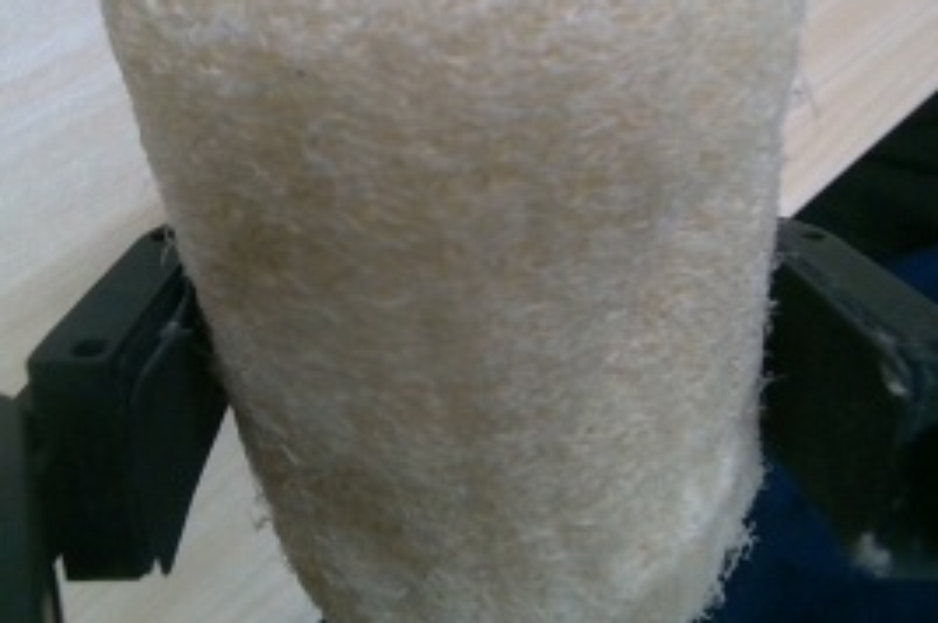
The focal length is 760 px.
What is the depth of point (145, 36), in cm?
5.7
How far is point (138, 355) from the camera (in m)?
0.07
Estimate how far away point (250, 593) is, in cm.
18.7
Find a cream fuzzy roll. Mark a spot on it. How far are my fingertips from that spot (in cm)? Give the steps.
Where the fingertips would meet: at (471, 264), depth: about 11.4 cm
Cream fuzzy roll: at (460, 75), depth: about 5.2 cm
Ahead = object depth - fingertip depth = 5.2 - 11.4 = -6.2 cm
Right of the fingertips: about -0.6 cm
Down from the fingertips: about -1.7 cm
Total distance = sqrt(ahead^2 + right^2 + down^2) = sqrt((-6.2)^2 + (-0.6)^2 + (-1.7)^2) = 6.5 cm
